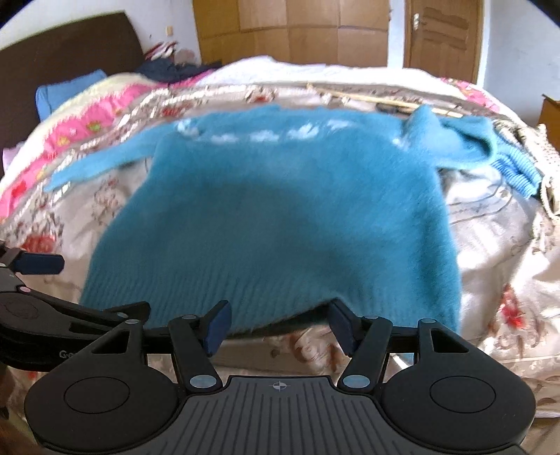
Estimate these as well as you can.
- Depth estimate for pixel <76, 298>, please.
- ~0.214 metres
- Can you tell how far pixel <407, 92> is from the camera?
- ~0.614 metres
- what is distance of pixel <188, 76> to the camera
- ~0.948 metres
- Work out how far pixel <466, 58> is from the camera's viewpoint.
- ~1.624 metres
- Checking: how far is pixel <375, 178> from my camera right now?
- ~0.295 metres
